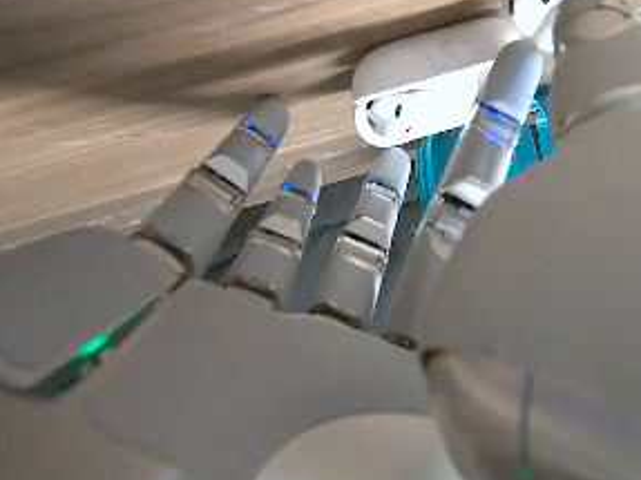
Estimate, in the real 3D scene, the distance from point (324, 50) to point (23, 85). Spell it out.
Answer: three inches
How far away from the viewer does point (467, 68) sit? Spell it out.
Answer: six inches
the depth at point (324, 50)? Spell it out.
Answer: six inches
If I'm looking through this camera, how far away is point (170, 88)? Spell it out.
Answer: six inches
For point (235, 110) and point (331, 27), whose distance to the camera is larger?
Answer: point (235, 110)
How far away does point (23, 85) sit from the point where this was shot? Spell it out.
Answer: five inches
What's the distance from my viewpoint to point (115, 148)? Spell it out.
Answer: eight inches
